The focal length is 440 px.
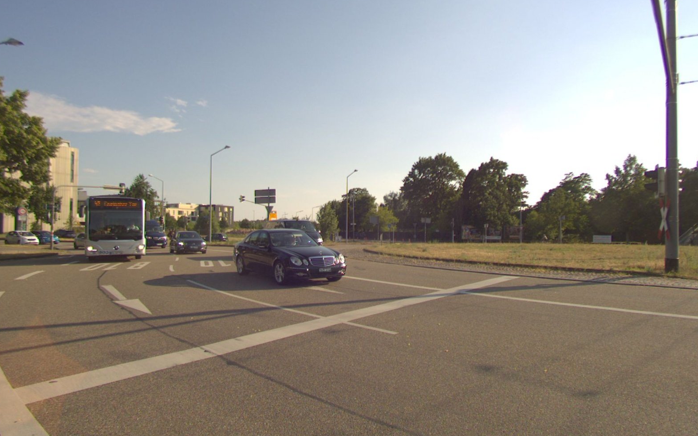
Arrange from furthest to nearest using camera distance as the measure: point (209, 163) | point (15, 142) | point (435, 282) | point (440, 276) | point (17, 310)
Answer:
point (209, 163)
point (15, 142)
point (440, 276)
point (435, 282)
point (17, 310)

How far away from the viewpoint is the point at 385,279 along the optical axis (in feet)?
41.5

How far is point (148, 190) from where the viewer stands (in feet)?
235

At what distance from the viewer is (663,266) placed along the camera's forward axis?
14892mm

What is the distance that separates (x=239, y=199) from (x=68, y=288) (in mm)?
46426

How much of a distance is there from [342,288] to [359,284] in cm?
92

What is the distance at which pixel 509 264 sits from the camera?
15978 millimetres

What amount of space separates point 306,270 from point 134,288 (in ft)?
13.9

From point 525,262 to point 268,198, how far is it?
25.8 metres

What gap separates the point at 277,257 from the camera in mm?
11479

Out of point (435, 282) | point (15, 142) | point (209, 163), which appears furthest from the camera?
point (209, 163)

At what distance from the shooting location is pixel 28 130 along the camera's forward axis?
24.5 metres

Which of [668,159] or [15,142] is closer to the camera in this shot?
[668,159]

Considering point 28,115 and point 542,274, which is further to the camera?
point 28,115

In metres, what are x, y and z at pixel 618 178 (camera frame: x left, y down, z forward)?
(-39.61, -5.72, 66.40)

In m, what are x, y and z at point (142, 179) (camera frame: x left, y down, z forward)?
(34.12, -6.08, 71.97)

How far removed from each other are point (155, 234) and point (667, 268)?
37.0 metres

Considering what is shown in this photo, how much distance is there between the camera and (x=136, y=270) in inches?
616

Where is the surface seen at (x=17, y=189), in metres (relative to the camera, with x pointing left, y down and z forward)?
(19.73, -1.65, 25.72)

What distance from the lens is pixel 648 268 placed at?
1330 centimetres

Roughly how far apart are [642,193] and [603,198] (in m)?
4.78

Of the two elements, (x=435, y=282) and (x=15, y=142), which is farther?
(x=15, y=142)

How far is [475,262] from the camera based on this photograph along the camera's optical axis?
1709cm
